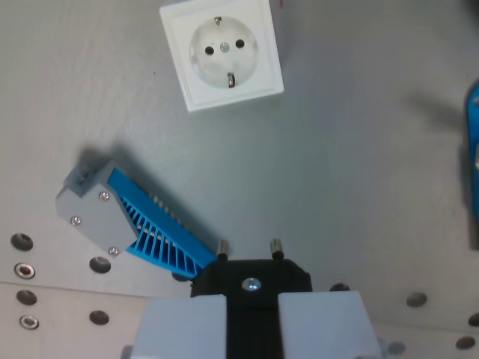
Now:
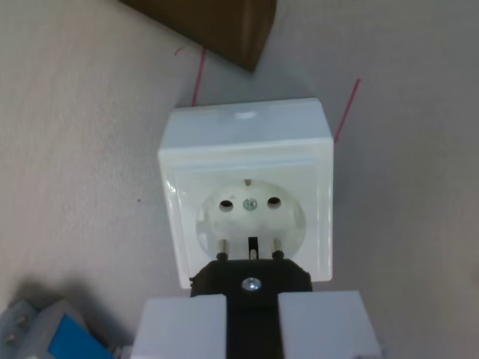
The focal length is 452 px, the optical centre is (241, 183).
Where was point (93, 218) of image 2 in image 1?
[125, 92]
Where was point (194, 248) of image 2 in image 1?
[191, 75]
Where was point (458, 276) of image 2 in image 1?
[388, 105]
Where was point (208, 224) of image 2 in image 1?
[199, 63]
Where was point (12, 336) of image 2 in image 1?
[82, 178]
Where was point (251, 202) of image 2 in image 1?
[225, 46]
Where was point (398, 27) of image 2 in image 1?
out of view
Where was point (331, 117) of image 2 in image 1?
out of view
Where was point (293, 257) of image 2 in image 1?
[255, 75]
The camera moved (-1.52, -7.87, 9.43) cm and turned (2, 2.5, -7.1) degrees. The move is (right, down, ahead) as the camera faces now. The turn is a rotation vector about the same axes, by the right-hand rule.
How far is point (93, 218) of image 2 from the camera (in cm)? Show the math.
Same point in image 1: (125, 92)
Lens distortion: small
Corrected for the turn = (125, 92) rotated by (-2, -2.5, 7.1) degrees = (116, 92)
Disparity in y = 92 − 218 = -126 px
Pixels from centre = 92 − 183 = -91 px
Depth = (focal length × move down − pixels from centre × move ahead) / disparity = (452 × (-7.87) − (-91) × 9.43) / (-126) = (-3557.24 − (-858.13)) / (-126) = -2699.11 / (-126) = 21.4 cm
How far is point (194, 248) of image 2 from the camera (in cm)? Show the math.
Same point in image 1: (191, 75)
Lens distortion: small
Corrected for the turn = (191, 75) rotated by (-2, -2.5, 7.1) degrees = (184, 84)
Disparity in y = 84 − 248 = -164 px
Pixels from centre = 84 − 183 = -99 px
Depth = (focal length × move down − pixels from centre × move ahead) / disparity = (452 × (-7.87) − (-99) × 9.43) / (-164) = (-3557.24 − (-933.57)) / (-164) = -2623.67 / (-164) = 16.0 cm
